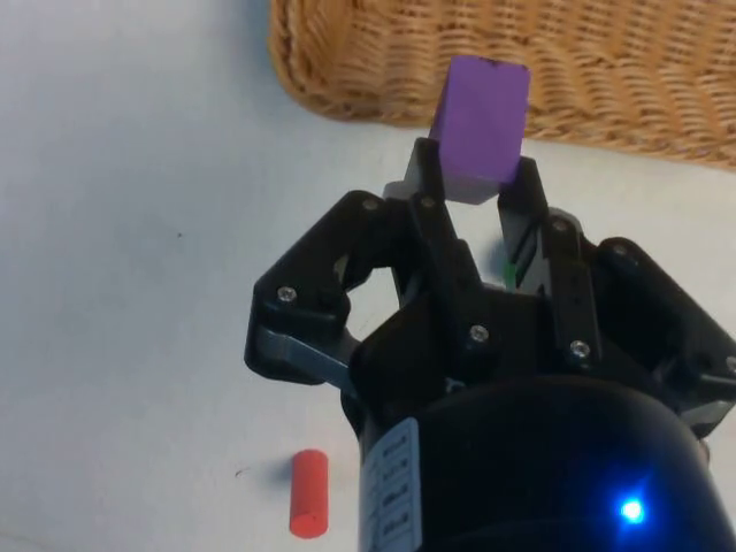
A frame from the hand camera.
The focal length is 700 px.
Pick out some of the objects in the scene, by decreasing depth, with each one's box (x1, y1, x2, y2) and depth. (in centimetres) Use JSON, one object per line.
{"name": "red cylinder", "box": [290, 450, 329, 538], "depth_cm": 51.7}
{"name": "wicker basket", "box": [269, 0, 736, 169], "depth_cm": 35.7}

